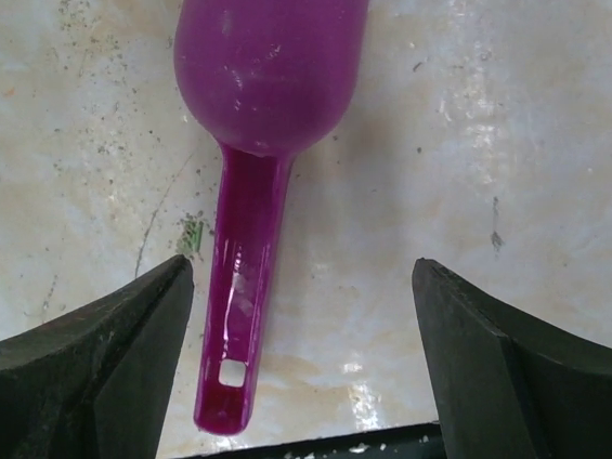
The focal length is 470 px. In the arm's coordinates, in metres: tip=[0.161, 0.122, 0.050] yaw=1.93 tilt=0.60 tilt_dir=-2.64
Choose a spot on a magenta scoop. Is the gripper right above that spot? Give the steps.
Magenta scoop: pixel (271, 26)
Where the gripper would land: (317, 225)
Gap right in the picture ≈ -0.007 m
Gap up in the picture ≈ 0.071 m
Picture right, in the arm's axes = (cos(yaw), sin(yaw)) = (cos(1.93), sin(1.93)) = (-0.352, 0.936)
Picture up, in the arm's axes = (-sin(yaw), cos(yaw)) = (-0.936, -0.352)
Move = gap right * picture right + gap up * picture up = -0.007 * (-0.352, 0.936) + 0.071 * (-0.936, -0.352) = (-0.064, -0.032) m
Goal = tip + move = (0.161, 0.122) + (-0.064, -0.032) = (0.097, 0.090) m
Length of the move = sqrt((-0.064)^2 + (-0.032)^2) = 0.072 m
Lined up (within 0.02 m)? 0.072 >= 0.02, so no
